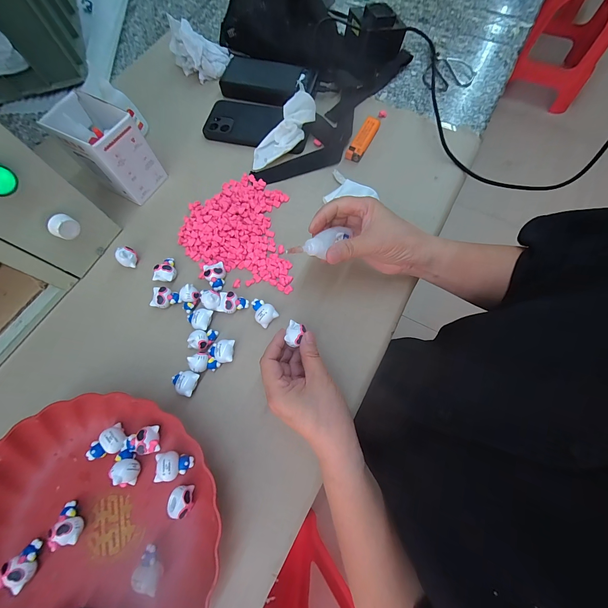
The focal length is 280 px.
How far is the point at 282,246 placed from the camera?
0.371 meters

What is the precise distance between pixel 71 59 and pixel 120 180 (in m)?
0.315

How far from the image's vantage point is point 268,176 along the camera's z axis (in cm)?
41.0

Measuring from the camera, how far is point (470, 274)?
1.013 ft

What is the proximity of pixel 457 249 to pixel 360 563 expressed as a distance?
313mm

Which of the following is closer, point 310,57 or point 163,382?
point 163,382

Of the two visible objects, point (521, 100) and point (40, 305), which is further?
point (521, 100)

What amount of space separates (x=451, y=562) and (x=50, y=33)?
2.656 feet

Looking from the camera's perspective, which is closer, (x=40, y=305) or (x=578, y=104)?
(x=40, y=305)

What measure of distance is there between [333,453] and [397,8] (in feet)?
2.676

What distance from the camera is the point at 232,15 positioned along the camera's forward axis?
487 mm

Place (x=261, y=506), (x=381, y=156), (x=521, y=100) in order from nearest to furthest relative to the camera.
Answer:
(x=261, y=506)
(x=381, y=156)
(x=521, y=100)

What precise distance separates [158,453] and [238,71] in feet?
1.895

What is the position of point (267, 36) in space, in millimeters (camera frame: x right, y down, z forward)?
(-62, -451, 465)

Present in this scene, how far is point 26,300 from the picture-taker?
347mm

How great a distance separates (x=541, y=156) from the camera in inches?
52.14

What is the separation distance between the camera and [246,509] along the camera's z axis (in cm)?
27.9

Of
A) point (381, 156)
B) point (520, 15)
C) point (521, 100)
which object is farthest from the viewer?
point (521, 100)

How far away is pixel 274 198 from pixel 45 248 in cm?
27.8

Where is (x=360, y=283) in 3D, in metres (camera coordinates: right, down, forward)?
(0.072, -0.026, 0.352)

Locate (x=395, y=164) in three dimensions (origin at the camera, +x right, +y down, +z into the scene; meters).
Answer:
(0.137, -0.210, 0.414)

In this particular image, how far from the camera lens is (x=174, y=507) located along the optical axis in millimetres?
261

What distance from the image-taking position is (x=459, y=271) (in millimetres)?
307
